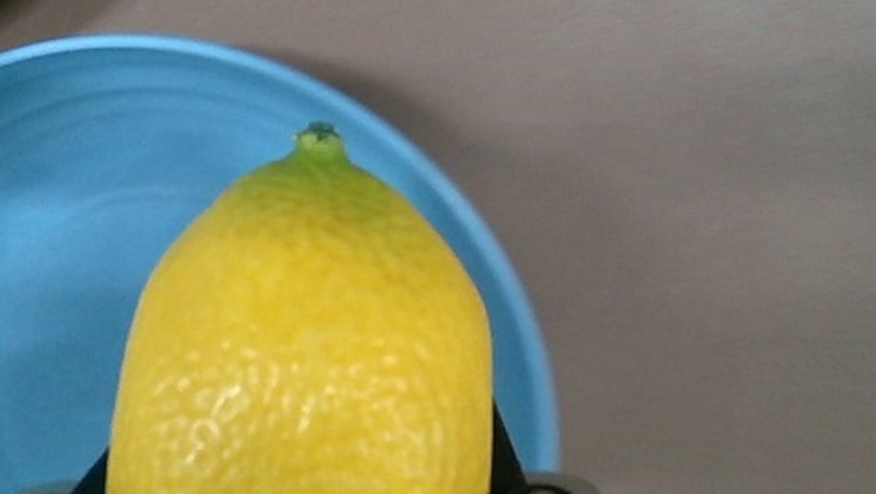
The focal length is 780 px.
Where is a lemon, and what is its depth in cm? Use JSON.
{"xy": [305, 430], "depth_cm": 9.6}
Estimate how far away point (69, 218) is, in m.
0.205
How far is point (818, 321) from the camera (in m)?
0.199
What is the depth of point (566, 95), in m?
0.197
